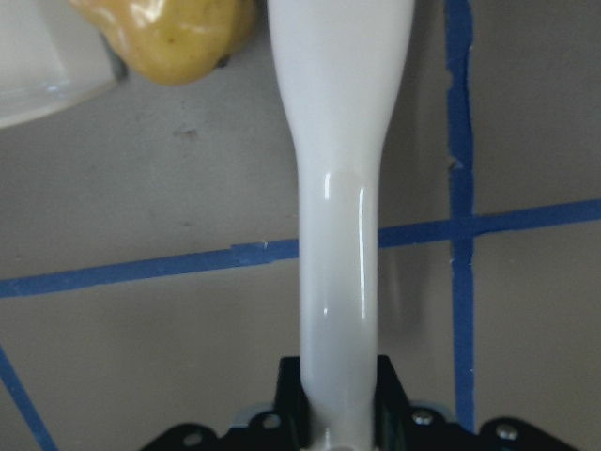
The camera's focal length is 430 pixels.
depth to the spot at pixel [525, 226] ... 19.0 centimetres
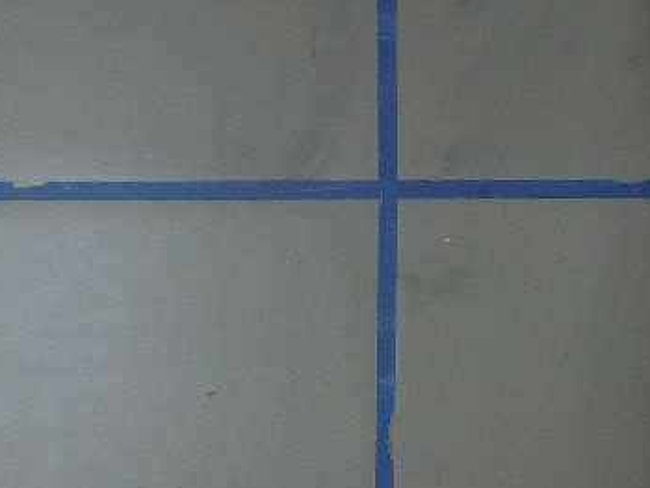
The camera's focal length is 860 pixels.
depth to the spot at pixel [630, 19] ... 42.0 centimetres
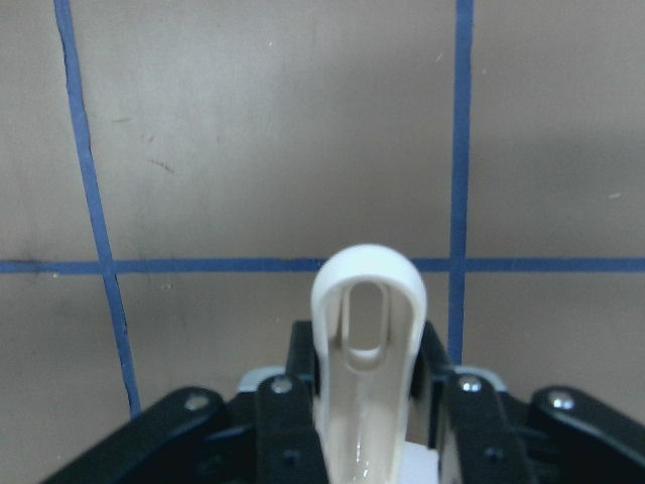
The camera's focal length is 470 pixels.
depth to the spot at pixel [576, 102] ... 26.2 centimetres
